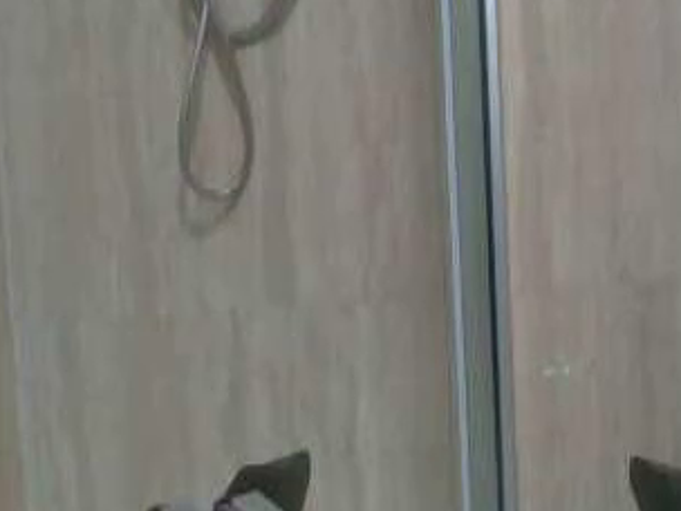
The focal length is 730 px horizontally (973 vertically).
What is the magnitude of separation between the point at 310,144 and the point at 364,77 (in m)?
0.13

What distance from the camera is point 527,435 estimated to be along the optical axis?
123.0 cm

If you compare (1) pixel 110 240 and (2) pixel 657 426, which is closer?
(2) pixel 657 426

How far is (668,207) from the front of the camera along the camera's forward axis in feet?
3.84

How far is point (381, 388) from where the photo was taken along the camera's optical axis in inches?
49.70

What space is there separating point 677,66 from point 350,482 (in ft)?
2.54

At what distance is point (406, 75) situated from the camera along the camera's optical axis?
48.23 inches

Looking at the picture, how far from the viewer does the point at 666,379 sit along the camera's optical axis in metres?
1.19

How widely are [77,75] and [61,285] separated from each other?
10.86 inches

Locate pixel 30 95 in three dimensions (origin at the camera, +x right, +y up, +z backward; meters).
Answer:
(-0.527, 0.209, -1.334)

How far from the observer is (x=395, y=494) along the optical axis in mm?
1269

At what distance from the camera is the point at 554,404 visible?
48.00 inches

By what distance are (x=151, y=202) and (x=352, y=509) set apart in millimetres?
530

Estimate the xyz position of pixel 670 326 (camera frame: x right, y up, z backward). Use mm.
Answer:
(564, -90, -1180)

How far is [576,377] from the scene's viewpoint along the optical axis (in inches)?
47.66

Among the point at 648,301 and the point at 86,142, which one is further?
the point at 86,142

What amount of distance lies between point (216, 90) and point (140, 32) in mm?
151

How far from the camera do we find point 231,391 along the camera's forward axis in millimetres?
1309

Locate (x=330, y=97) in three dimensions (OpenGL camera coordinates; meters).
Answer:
(-0.012, 0.202, -1.249)

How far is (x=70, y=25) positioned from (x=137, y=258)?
0.32 meters

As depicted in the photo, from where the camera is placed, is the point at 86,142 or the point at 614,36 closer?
the point at 614,36
